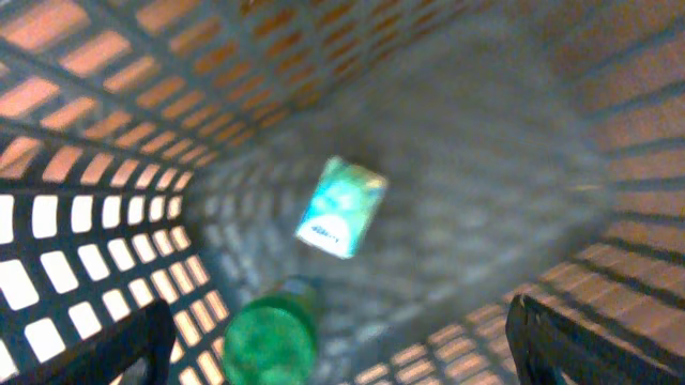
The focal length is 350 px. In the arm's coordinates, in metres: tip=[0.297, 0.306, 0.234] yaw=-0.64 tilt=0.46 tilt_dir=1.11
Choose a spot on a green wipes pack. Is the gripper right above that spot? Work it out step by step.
Green wipes pack: at (350, 187)
Going straight down, the gripper lands at: (364, 229)
Offset right in the image: about -0.011 m
Offset up in the image: about 0.038 m
Image right, in the arm's axes = (cos(yaw), sin(yaw)) = (cos(-0.64), sin(-0.64)) = (0.802, -0.597)
Image up, in the arm's axes = (-sin(yaw), cos(yaw)) = (0.597, 0.802)
Move = offset right * image right + offset up * image up = -0.011 * (0.802, -0.597) + 0.038 * (0.597, 0.802) = (0.014, 0.037) m
Target = tip + move = (0.297, 0.306) + (0.014, 0.037) = (0.311, 0.343) m
Length of the move = sqrt(0.014^2 + 0.037^2) = 0.040 m
Lined up (within 0.02 m)? 0.040 >= 0.02, so no
